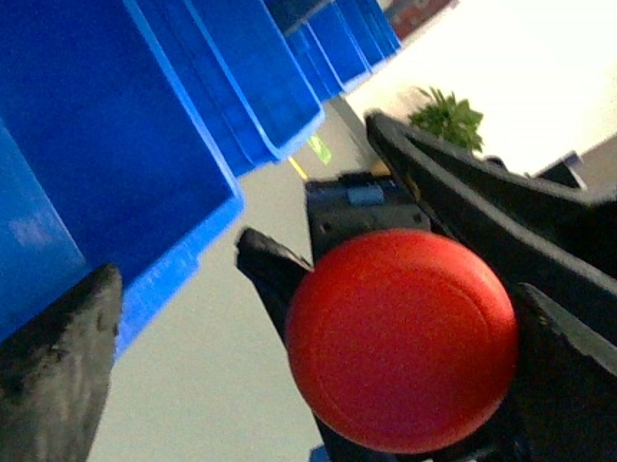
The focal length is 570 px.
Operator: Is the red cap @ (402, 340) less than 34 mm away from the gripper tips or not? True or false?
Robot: True
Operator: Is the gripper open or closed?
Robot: The gripper appears to be closed around an object.
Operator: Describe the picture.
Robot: A dark gripper holds a round red object beside a row of blue bins on a pale surface, with a green plant in the background.
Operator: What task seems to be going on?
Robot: The robot seems to be moving a held item near some bins, perhaps to sort it.
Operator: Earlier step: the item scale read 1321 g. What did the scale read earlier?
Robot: The scale read 1321 g.
